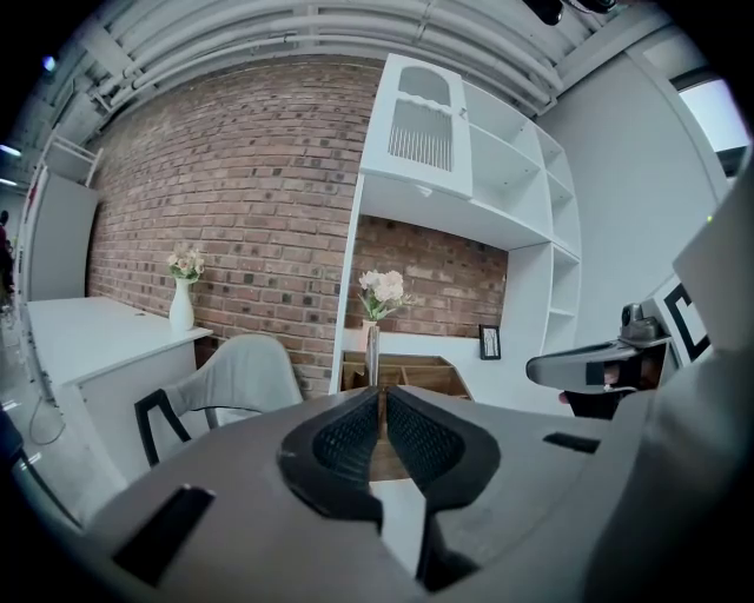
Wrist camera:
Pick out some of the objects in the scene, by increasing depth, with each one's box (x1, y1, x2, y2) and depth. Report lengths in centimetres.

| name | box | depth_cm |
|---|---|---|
| wooden desk organizer | [340, 352, 471, 400] | 27.6 |
| grey chair | [134, 334, 303, 466] | 51.6 |
| white desk | [343, 330, 573, 417] | 60.8 |
| white shelf cabinet | [470, 124, 551, 233] | 62.2 |
| black picture frame | [479, 325, 502, 360] | 71.1 |

